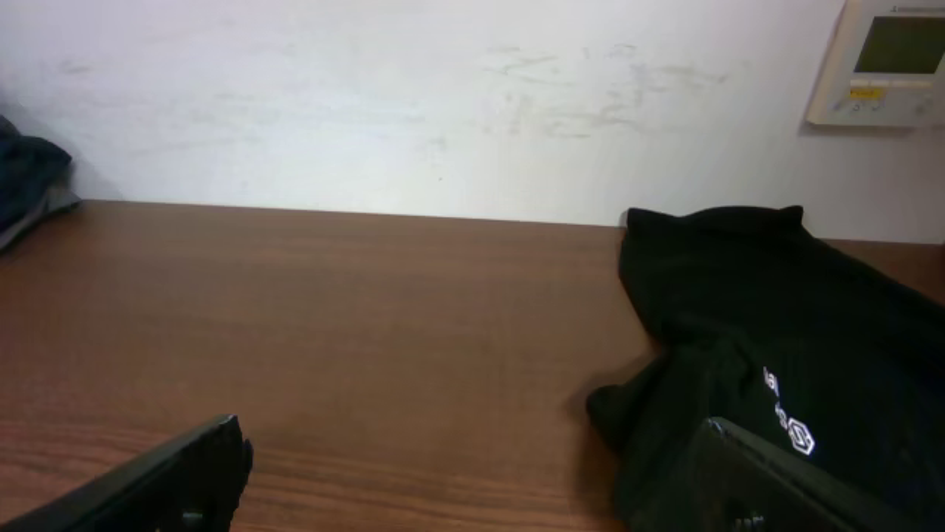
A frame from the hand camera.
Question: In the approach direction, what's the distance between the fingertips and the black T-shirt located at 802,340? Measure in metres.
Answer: 0.260 metres

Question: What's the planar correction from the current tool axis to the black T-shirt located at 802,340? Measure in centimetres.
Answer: 27.3 centimetres right and 14.8 centimetres down

